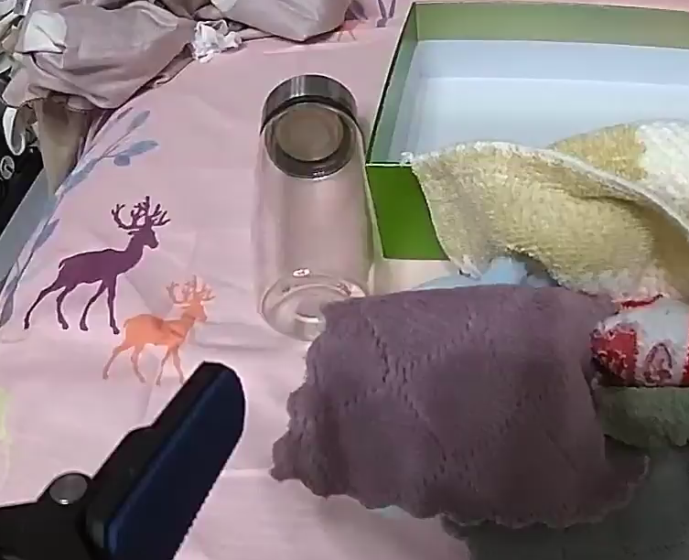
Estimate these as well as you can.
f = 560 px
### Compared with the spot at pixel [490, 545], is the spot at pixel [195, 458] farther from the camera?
Nope

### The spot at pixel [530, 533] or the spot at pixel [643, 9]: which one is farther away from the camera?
spot at pixel [643, 9]

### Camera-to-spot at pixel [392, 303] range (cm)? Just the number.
17.3

